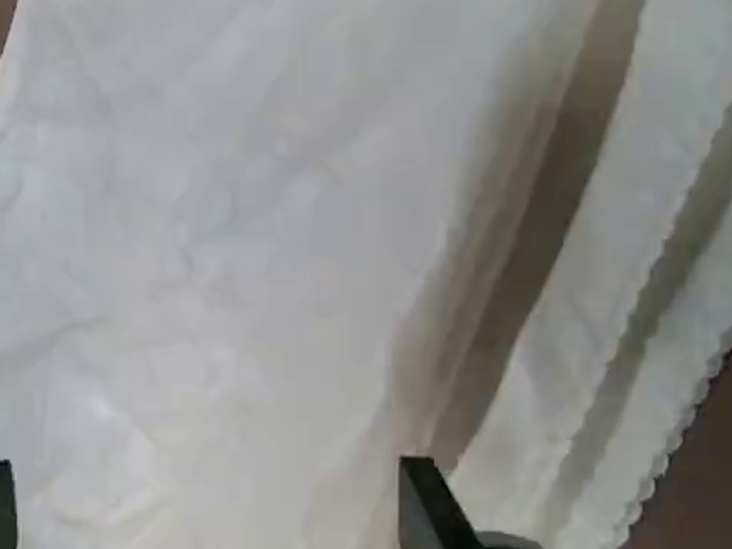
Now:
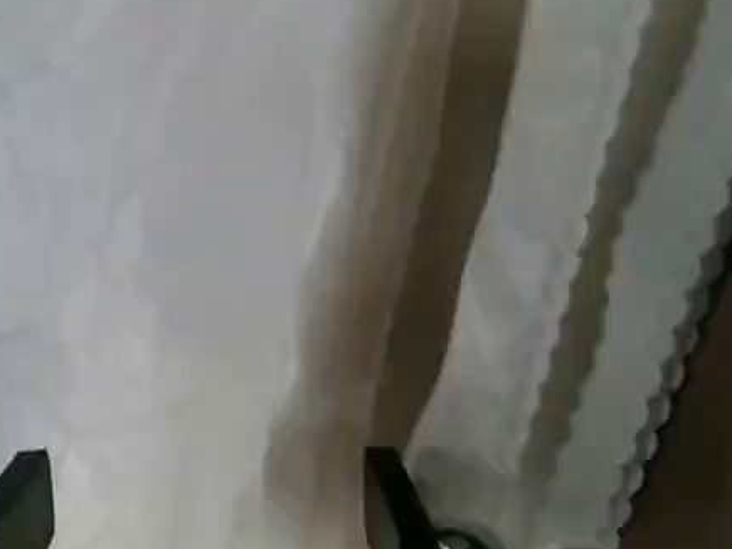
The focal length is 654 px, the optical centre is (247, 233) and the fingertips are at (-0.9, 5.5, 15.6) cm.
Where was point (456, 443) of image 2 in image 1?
[495, 471]
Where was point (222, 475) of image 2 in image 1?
[287, 473]
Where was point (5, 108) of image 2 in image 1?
[109, 122]
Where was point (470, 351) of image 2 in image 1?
[513, 405]
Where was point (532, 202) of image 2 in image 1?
[585, 298]
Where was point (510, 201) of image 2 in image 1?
[567, 290]
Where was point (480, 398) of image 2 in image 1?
[519, 440]
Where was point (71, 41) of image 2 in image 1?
[185, 79]
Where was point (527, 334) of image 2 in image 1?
[566, 397]
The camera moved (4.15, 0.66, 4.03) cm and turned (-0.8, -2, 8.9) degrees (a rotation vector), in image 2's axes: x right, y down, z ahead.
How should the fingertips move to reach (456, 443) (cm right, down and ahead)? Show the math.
Match in image 1: (495, 471)
Lens distortion: small
With the camera's turn undone = (495, 471) rotated by (0.8, 2, -8.9) degrees = (554, 421)
Shift in x = 554 - 456 = 98 px
Pixels from centre = 554 - 247 = 307 px
Depth = (focal length × move right - pixels from centre × move ahead) / shift = (654 × 4.15 - 307 × 4.03) / 98 = (2714.1 - 1237.21) / 98 = 1476.89 / 98 = 15.1 cm
Right of the camera = (x - centre x) × depth / focal length = (456 - 247) × 15.1 / 654 = 4.8 cm
Down from the camera = (y - centre y) × depth / focal length = (443 - 233) × 15.1 / 654 = 4.8 cm
From the fingertips = (right, down, depth) - fingertips = (4.8, 4.8, 15.1) - (-0.9, 5.5, 15.6) = (5.7, -0.7, -0.5) cm
Between the fingers? no
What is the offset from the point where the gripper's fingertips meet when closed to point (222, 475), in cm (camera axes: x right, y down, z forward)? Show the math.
Match in image 1: (287, 473)
Lens distortion: small
With the camera's turn undone = (287, 473) rotated by (0.8, 2, -8.9) degrees = (346, 453)
Shift in x = 346 - 222 = 124 px
Pixels from centre = 346 - 247 = 99 px
Depth = (focal length × move right - pixels from centre × move ahead) / shift = (654 × 4.15 - 99 × 4.03) / 124 = (2714.1 - 398.97) / 124 = 2315.13 / 124 = 18.7 cm
Right of the camera = (x - centre x) × depth / focal length = (222 - 247) × 18.7 / 654 = -0.7 cm
Down from the camera = (y - centre y) × depth / focal length = (475 - 233) × 18.7 / 654 = 6.9 cm
From the fingertips = (right, down, depth) - fingertips = (-0.7, 6.9, 18.7) - (-0.9, 5.5, 15.6) = (0.2, 1.4, 3.1) cm
Between the fingers? no
